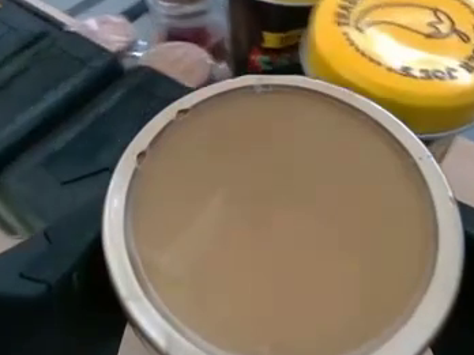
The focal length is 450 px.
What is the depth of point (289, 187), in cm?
7.9
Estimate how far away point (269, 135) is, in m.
0.084
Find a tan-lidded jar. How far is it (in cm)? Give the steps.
Position in the image: (283, 222)
Opposite edges: (102, 222), (461, 222)
Size in the image = 461 - 102 = 359 px
Actual size ~ 5.9 cm
Distance = focal length * actual size / size in the image = 450 * 5.9 / 359 = 7.4 cm
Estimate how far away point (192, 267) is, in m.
0.070
